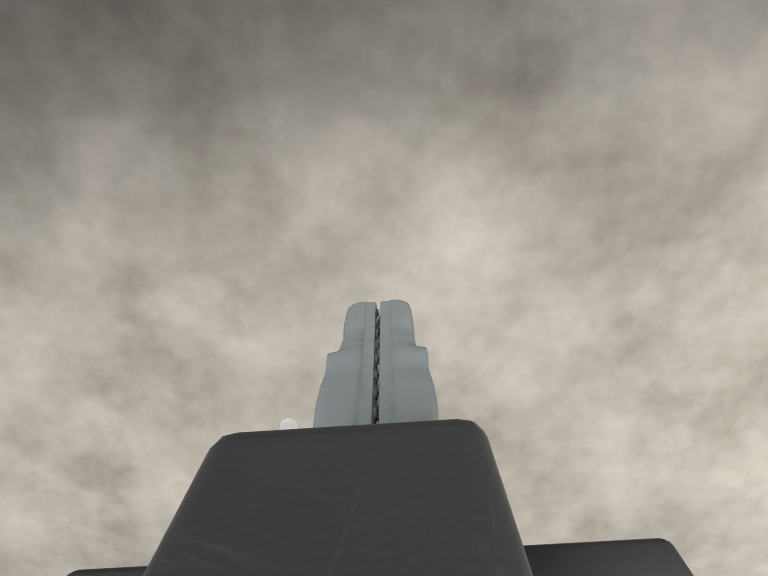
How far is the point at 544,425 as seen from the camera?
2.609ft

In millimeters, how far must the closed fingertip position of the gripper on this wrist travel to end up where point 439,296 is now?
541

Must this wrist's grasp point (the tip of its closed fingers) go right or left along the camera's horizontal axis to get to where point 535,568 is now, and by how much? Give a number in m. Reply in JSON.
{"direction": "right", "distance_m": 0.020}

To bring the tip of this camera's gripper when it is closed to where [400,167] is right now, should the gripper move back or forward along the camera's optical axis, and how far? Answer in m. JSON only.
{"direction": "forward", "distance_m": 0.459}

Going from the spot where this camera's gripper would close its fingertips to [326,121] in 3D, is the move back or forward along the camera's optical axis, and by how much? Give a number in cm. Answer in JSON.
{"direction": "forward", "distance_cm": 43.7}

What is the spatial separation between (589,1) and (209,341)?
0.737 meters

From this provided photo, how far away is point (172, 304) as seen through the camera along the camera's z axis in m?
0.707

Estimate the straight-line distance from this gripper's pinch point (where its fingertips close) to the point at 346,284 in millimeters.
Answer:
529

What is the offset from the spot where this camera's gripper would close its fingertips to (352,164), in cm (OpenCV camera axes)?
(-4.4, -19.0, 45.8)

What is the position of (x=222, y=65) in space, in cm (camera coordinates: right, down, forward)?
(-21.5, -29.6, 57.9)

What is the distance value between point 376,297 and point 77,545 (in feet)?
2.760

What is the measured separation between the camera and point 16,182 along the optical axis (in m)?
0.635

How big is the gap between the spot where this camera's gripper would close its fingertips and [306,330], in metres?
0.573

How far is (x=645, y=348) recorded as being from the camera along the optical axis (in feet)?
2.416

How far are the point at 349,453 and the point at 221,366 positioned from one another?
76.6cm

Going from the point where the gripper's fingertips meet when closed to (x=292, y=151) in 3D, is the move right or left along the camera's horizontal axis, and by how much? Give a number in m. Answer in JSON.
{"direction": "left", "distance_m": 0.128}

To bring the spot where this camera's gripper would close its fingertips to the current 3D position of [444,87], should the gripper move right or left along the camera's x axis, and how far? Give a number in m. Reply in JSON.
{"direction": "right", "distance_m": 0.083}

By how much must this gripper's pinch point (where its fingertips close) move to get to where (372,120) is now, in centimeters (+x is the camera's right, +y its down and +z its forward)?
(-1.4, -24.5, 43.6)

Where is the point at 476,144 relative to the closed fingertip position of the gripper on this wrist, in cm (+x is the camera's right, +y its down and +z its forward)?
(13.2, -21.5, 44.8)

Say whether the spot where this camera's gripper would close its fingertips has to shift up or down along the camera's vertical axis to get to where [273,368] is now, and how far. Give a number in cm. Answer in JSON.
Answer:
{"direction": "down", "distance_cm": 12.6}
